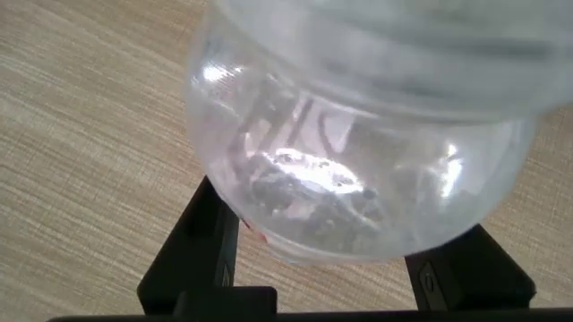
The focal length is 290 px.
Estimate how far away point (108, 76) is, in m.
0.221
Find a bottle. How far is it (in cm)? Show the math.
Position in the image: (369, 102)
Opposite edges: (189, 131), (534, 131)
Apparent size = 534 − 189 = 345 px
Actual size ≈ 25.9 cm
Depth = focal length × actual size / apparent size = 290 × 25.9 / 345 = 21.8 cm
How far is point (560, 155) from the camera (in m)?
0.217
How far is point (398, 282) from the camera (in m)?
0.194
